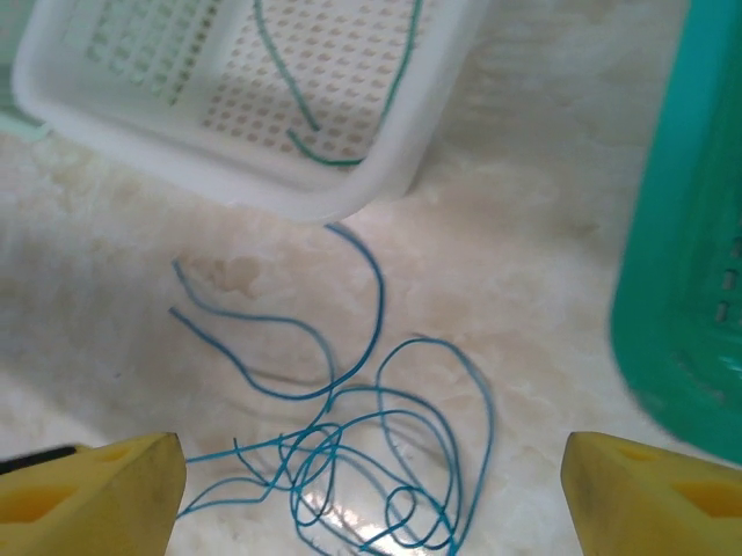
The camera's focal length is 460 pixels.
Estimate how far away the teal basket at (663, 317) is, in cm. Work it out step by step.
True span ~ 10.8 cm
Edge pixels: (677, 58), (677, 436)
Span in pixels = 436 - 58 = 378 px
Depth = focal length * true span / span in pixels = 460 * 10.8 / 378 = 13.1 cm
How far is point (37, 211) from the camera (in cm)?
41.1
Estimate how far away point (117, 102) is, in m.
0.302
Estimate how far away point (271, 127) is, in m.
0.315
